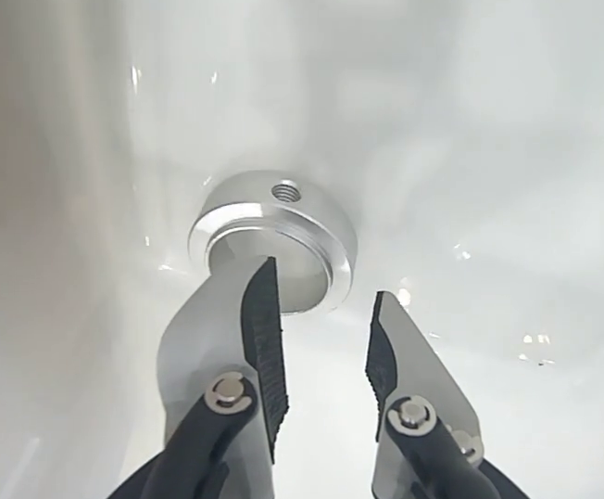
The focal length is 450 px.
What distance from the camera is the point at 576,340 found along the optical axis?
0.149m

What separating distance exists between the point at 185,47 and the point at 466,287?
10.3 cm

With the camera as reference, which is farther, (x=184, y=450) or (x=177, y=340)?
(x=177, y=340)

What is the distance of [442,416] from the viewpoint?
0.089 m

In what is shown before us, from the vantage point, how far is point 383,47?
0.098 metres

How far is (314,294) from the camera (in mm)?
137

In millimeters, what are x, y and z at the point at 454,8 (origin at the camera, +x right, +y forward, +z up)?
(30, 90, 47)

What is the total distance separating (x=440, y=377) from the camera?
100 mm

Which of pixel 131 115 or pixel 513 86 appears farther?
pixel 131 115

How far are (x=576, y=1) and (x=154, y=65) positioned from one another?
0.091 metres

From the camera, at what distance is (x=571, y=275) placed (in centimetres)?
13.0

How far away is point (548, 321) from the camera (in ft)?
0.475

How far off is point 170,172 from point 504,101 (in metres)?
0.089

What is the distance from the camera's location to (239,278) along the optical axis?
0.387 ft

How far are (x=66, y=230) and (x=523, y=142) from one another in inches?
5.12

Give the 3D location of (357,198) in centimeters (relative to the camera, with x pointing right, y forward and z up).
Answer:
(1.5, 12.4, 1.4)

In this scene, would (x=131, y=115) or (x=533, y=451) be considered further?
(x=533, y=451)

